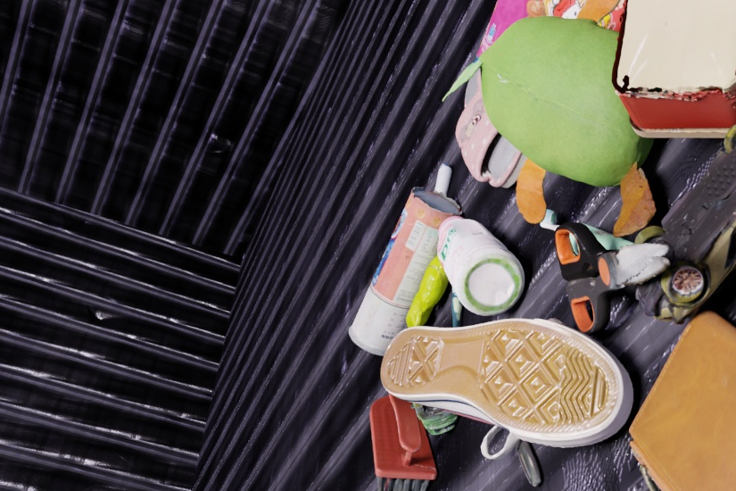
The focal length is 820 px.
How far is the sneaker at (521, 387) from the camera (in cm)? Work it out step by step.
Edges: (387, 392), (626, 370)
True span parallel to the image plane ≈ 19.0 cm
Apparent span = √((626 - 387)² + (392 - 370)²) = 240 px
Distance = focal length × true span / apparent span = 820 × 19.0 / 240 = 64.9 cm
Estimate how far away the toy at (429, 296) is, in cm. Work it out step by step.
Edges: (438, 257), (408, 327)
True span parallel to the image plane ≈ 9.2 cm
Apparent span = √((438 - 408)² + (327 - 257)²) = 76 px
Distance = focal length × true span / apparent span = 820 × 9.2 / 76 = 99.3 cm
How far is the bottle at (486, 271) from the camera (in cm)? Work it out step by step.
Edges: (439, 228), (513, 306)
True span parallel to the image plane ≈ 11.3 cm
Apparent span = √((513 - 439)² + (306 - 228)²) = 108 px
Distance = focal length × true span / apparent span = 820 × 11.3 / 108 = 85.8 cm
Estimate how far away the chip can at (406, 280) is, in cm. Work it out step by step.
Edges: (440, 194), (364, 350)
True span parallel to the image plane ≈ 22.1 cm
Apparent span = √((440 - 364)² + (350 - 194)²) = 174 px
Distance = focal length × true span / apparent span = 820 × 22.1 / 174 = 104.1 cm
